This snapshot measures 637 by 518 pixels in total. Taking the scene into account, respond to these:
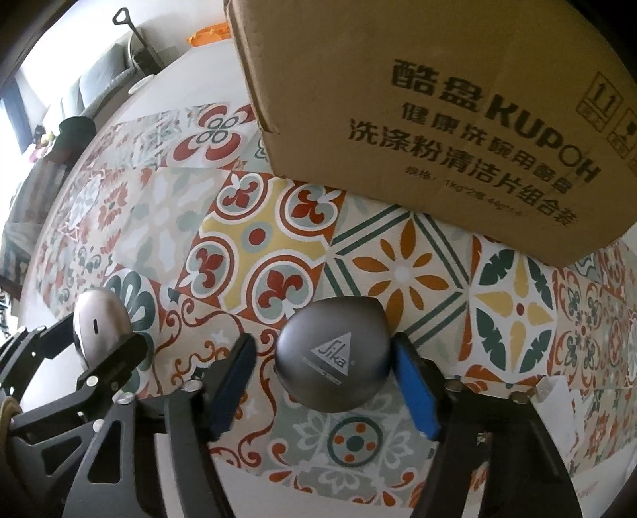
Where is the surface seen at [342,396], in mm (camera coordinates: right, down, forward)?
(9, 52, 95)

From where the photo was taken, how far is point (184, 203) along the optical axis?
0.530ft

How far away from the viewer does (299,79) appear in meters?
0.07

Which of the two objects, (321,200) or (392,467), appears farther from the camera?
(321,200)

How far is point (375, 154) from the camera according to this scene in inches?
4.14

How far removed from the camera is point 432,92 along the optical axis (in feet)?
0.20

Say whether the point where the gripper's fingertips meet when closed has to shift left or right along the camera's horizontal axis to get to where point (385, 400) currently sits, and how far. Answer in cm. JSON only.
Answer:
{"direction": "right", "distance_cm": 3.2}

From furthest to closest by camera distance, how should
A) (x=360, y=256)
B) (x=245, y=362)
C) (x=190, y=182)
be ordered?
(x=190, y=182)
(x=360, y=256)
(x=245, y=362)

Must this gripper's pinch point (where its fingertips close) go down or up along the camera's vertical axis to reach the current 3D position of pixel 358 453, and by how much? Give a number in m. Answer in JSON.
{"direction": "down", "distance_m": 0.060}

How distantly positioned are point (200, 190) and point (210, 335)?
4.30 inches

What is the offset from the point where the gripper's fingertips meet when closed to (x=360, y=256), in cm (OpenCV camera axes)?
(2.1, -4.7, 1.0)

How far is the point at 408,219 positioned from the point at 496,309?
81mm

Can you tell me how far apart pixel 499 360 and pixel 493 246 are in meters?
0.07

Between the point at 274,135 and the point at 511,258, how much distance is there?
169 millimetres

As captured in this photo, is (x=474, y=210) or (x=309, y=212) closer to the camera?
(x=474, y=210)

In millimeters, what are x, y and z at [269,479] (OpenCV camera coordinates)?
(-30, 118, 103)

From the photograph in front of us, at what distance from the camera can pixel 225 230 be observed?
151 millimetres

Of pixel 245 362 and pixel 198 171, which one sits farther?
pixel 198 171

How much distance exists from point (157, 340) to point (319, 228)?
0.13 metres

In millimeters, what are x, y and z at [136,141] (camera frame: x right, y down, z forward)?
(-229, -164, 203)

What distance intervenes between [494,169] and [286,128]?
3.89 inches

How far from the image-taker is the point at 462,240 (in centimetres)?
13.9

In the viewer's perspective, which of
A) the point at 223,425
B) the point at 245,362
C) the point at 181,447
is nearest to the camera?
the point at 181,447

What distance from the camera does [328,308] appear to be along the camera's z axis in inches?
4.21

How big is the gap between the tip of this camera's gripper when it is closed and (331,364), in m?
0.03

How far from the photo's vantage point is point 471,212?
0.12 m

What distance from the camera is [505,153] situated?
71mm
